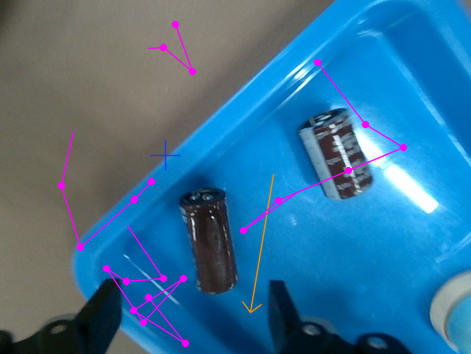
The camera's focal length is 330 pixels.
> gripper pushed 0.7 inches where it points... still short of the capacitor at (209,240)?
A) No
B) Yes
B) Yes
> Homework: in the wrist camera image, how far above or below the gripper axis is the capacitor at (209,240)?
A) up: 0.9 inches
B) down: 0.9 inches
A) up: 0.9 inches
